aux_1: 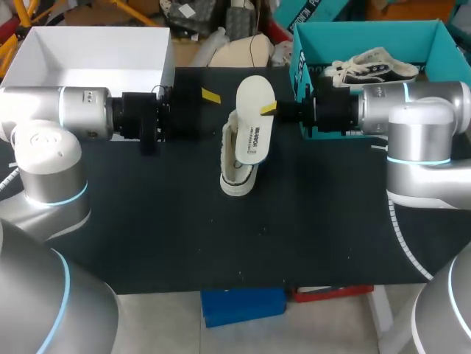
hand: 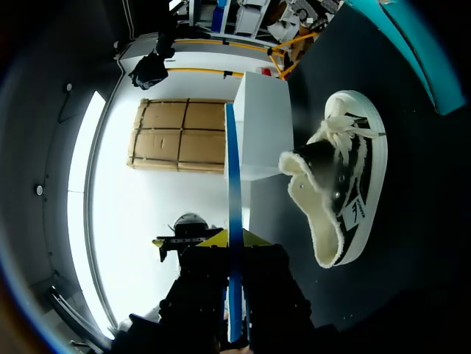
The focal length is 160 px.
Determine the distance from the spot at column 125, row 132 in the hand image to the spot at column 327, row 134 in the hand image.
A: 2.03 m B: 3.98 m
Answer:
A
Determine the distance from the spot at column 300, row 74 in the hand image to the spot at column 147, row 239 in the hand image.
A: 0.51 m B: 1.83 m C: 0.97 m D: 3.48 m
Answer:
B
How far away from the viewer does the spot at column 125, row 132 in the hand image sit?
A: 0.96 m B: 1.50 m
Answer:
B
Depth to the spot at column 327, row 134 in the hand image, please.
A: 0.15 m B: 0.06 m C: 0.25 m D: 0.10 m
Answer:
A
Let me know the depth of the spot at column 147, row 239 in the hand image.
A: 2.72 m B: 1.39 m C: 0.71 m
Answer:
B
